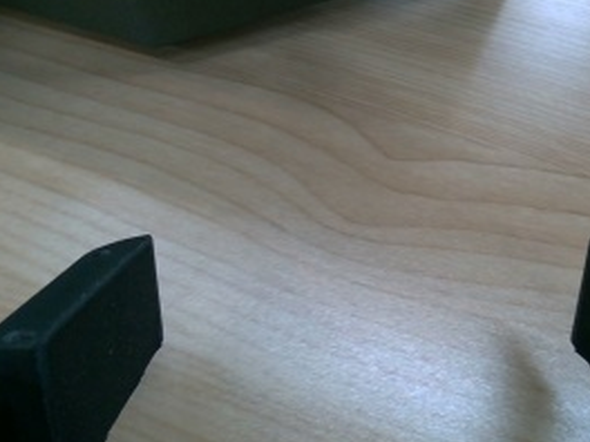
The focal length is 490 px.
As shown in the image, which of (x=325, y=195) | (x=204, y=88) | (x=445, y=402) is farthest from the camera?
(x=204, y=88)

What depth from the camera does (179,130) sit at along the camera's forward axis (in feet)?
0.529

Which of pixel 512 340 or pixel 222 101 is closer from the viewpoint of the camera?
pixel 512 340

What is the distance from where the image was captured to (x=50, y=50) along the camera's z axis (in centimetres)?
19.4

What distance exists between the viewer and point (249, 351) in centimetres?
11.6

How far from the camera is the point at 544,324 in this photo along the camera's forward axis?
0.114m

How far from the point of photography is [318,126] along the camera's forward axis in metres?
0.156

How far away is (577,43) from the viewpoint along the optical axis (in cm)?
16.8

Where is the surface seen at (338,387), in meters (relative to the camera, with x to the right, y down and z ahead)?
(0.010, 0.038, 0.110)

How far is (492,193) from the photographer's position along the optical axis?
136 millimetres

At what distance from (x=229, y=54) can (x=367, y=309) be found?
0.367ft

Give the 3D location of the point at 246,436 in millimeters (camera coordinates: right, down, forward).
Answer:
(-10, 47, 106)

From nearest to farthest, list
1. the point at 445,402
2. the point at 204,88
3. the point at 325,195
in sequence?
the point at 445,402 < the point at 325,195 < the point at 204,88

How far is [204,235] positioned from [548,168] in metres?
0.101

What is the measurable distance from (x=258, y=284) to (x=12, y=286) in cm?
6.4

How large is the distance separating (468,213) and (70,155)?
0.409 ft

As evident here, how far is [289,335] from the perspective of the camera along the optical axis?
11.8cm

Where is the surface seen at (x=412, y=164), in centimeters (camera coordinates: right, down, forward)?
(3.5, -1.7, 14.4)

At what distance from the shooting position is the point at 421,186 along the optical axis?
0.139 meters

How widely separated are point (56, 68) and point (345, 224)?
0.421 feet

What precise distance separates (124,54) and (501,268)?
0.506 feet

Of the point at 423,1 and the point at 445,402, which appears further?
the point at 423,1

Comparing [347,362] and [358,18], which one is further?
[358,18]
